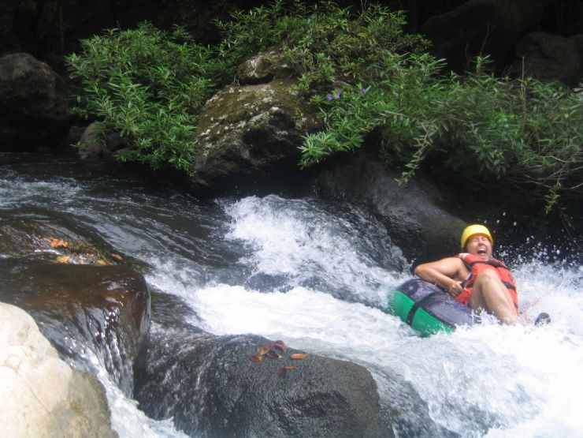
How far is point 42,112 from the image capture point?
25.0 feet

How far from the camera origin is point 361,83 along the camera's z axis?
6605mm

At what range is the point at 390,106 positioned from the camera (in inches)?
234

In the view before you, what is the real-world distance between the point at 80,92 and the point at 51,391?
6.85 meters

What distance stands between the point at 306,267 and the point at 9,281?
8.39 ft

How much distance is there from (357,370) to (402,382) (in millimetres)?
432

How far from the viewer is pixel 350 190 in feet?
20.0

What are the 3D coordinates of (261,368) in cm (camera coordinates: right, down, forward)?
(-15, 76, 301)

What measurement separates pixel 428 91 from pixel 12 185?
14.2 ft

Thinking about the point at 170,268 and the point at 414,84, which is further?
the point at 414,84

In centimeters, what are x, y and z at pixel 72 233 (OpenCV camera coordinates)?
(-162, 10, 436)

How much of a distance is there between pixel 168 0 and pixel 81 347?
8.35 meters

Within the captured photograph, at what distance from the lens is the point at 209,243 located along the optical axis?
5340mm

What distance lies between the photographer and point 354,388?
2.89 m

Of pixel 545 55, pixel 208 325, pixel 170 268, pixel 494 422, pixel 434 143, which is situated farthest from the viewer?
pixel 545 55

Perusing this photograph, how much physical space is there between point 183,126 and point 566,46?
5.84 m

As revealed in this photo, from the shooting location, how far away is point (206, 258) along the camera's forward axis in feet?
16.4

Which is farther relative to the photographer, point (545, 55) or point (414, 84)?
point (545, 55)

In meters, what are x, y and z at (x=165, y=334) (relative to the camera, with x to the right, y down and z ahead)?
(-0.74, 0.68, 3.47)

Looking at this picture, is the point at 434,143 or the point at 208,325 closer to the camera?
the point at 208,325

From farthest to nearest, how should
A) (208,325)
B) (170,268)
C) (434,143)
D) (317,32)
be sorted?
(317,32), (434,143), (170,268), (208,325)

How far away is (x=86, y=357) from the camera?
9.04 ft

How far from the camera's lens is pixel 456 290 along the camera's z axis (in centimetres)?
464
